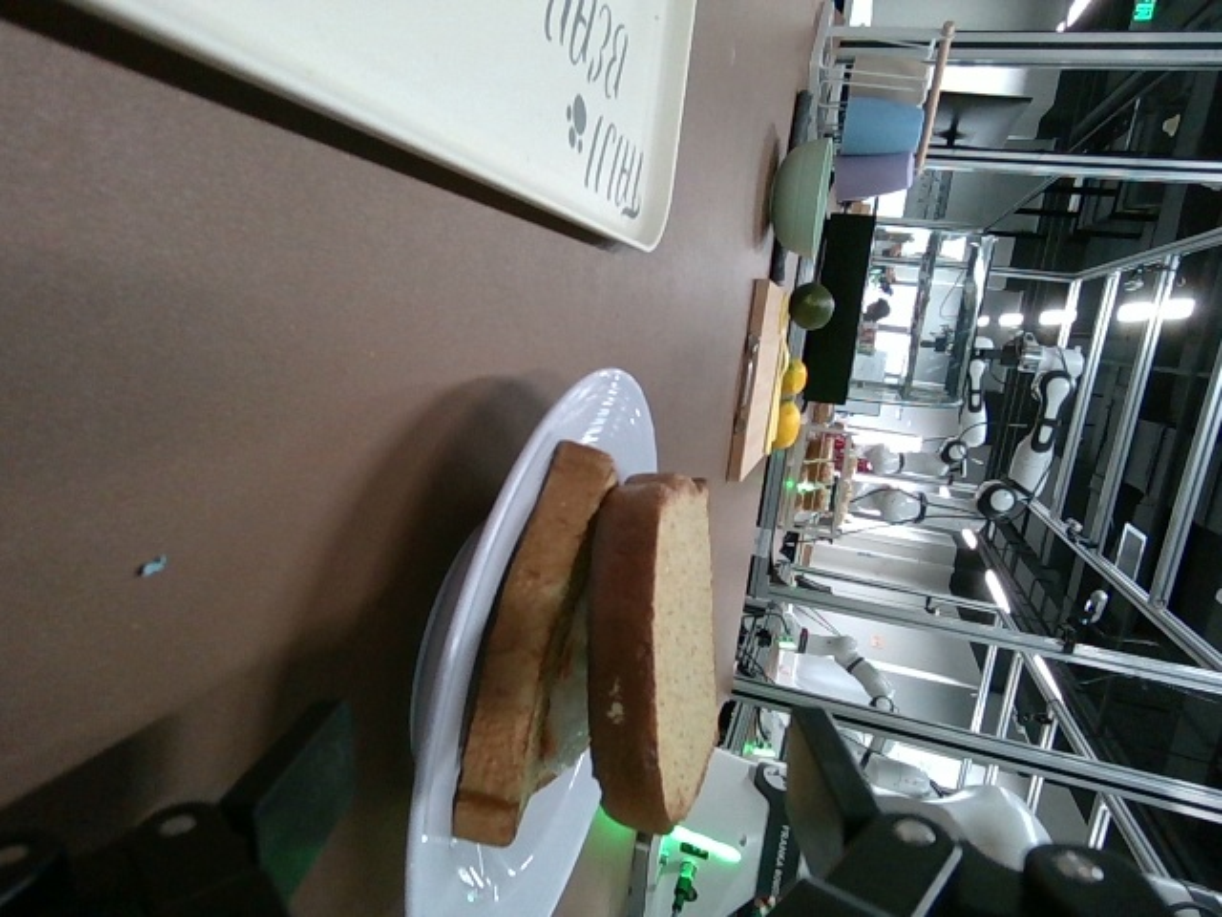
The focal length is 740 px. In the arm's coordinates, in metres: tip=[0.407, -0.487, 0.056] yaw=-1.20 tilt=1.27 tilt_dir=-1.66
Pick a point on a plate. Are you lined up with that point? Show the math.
Plate: at (455, 877)
Spot straight below the gripper: (444, 712)
Gap right in the image ≈ -0.002 m
Gap up in the image ≈ -0.067 m
Image right, in the arm's axes = (cos(yaw), sin(yaw)) = (cos(-1.20), sin(-1.20)) = (0.362, -0.932)
Image up, in the arm's axes = (-sin(yaw), cos(yaw)) = (0.932, 0.362)
Move = gap right × image right + gap up × image up = -0.002 × (0.362, -0.932) + (-0.067) × (0.932, 0.362) = (-0.063, -0.022) m
New position = tip + move = (0.407, -0.487) + (-0.063, -0.022) = (0.344, -0.509) m
Length of the move = √((-0.063)² + (-0.022)²) = 0.067 m
Lined up (within 0.02 m)? 0.067 ≥ 0.02, so no
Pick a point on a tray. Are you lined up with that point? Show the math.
Tray: at (548, 100)
Spot straight below the gripper: (444, 712)
Gap right in the image ≈ 0.152 m
Gap up in the image ≈ 0.119 m
Image right, in the arm's axes = (cos(yaw), sin(yaw)) = (cos(-1.20), sin(-1.20)) = (0.362, -0.932)
Image up, in the arm's axes = (-sin(yaw), cos(yaw)) = (0.932, 0.362)
Move = gap right × image right + gap up × image up = 0.152 × (0.362, -0.932) + 0.119 × (0.932, 0.362) = (0.166, -0.099) m
New position = tip + move = (0.407, -0.487) + (0.166, -0.099) = (0.573, -0.586) m
Length of the move = √(0.166² + (-0.099)²) = 0.193 m
Lined up (within 0.02 m)? 0.193 ≥ 0.02, so no
